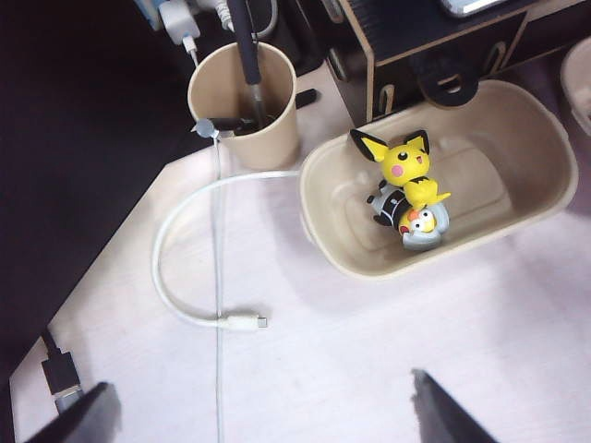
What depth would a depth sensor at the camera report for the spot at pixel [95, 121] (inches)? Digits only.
9.9
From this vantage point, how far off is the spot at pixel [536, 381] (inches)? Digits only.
11.5
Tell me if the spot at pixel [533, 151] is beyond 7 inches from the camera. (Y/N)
Y
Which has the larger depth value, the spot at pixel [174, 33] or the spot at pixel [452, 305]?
spot at pixel [174, 33]
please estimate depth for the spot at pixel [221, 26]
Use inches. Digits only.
16.5
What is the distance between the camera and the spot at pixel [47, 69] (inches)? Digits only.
8.1
